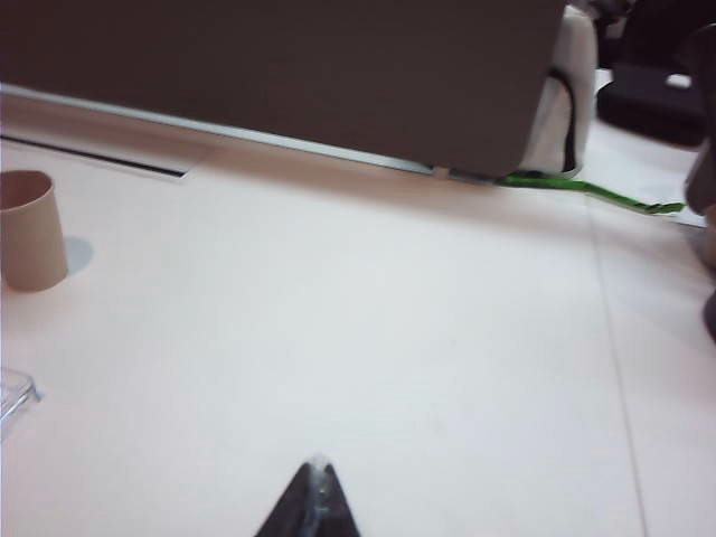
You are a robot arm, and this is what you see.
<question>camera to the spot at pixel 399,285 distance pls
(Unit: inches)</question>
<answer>Around 20.5 inches.</answer>
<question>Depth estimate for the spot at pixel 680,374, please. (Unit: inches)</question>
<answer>About 18.0 inches.</answer>
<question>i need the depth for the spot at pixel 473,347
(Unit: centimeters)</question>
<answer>Maybe 45.9 centimeters.</answer>
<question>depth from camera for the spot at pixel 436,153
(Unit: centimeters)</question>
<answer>It's roughly 68.9 centimeters from the lens.</answer>
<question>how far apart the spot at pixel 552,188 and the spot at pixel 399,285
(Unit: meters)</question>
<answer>Close to 0.331 meters.</answer>
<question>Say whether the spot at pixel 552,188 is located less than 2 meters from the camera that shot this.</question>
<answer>Yes</answer>
